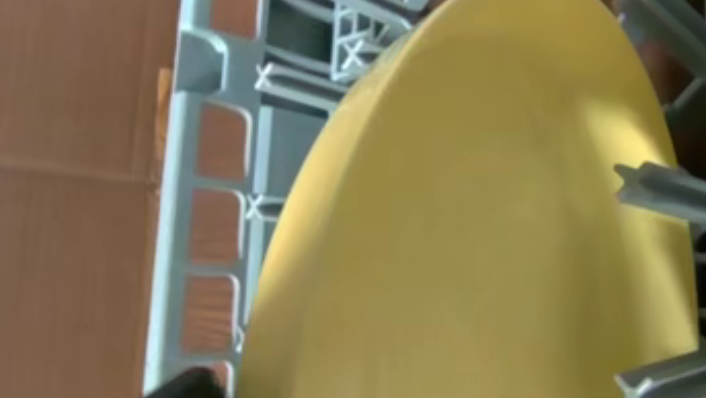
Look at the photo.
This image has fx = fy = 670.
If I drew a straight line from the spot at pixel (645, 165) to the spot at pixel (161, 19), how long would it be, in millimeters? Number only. 448
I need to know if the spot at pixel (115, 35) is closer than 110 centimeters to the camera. yes
